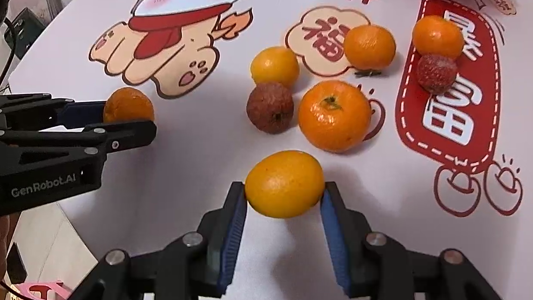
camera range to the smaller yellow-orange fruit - 10.3 centimeters
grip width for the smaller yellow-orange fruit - 3.4 centimeters
